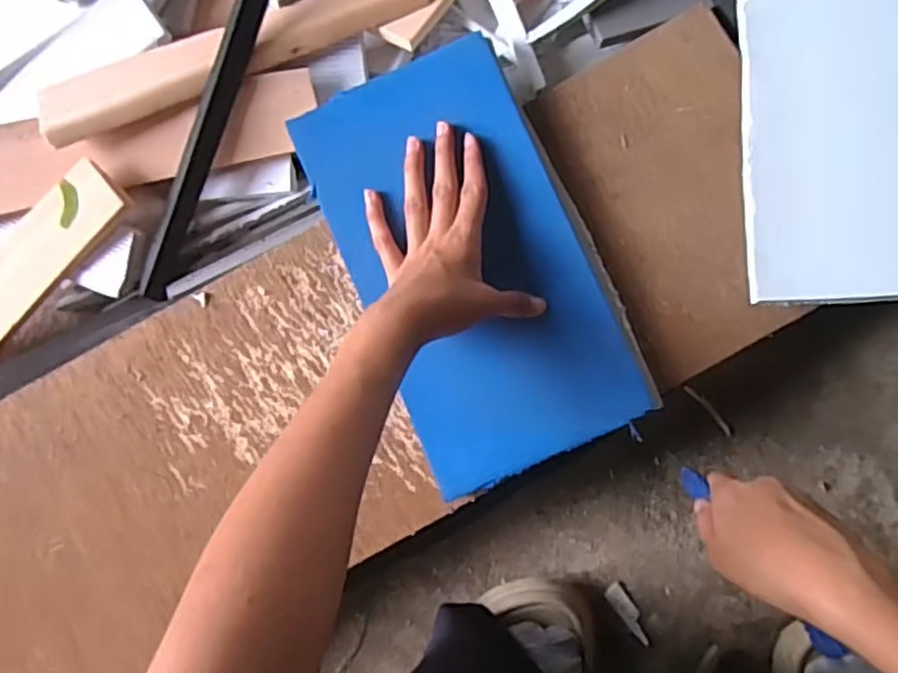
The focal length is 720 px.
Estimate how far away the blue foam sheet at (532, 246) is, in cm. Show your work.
Edge pixels: (382, 74), (556, 456)
Real size ≈ 28.4 cm
Size in the image = √((556 − 382)² + (456 − 74)²) = 420 px
Distance = focal length × real size / size in the image = 720 × 28.4 / 420 = 48.7 cm
